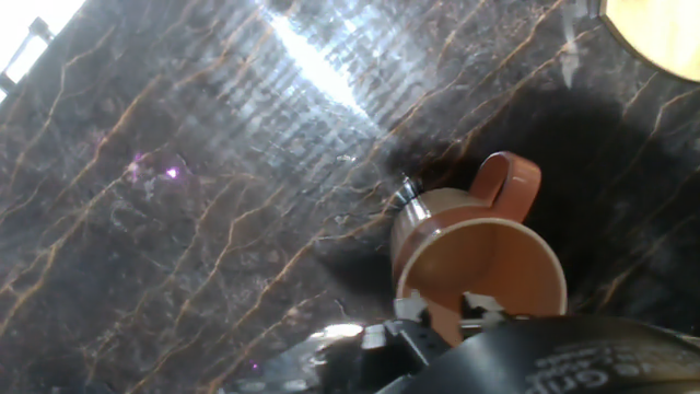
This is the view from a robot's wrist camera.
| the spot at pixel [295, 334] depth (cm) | 35.5 |
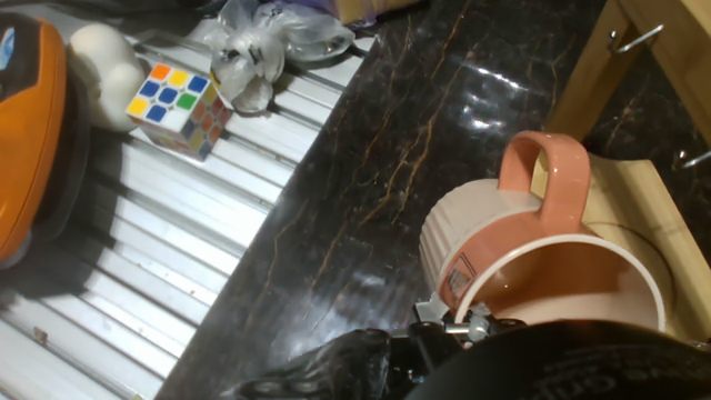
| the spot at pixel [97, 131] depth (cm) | 48.6 |
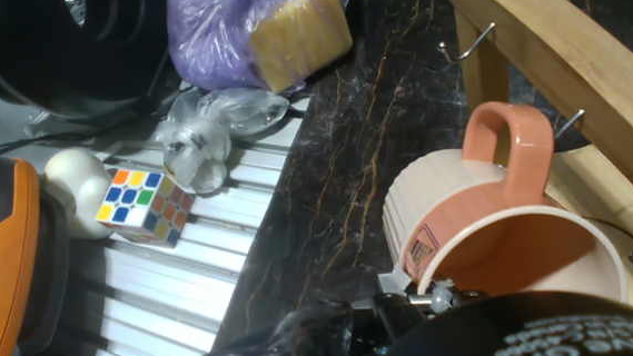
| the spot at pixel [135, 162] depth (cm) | 56.5 |
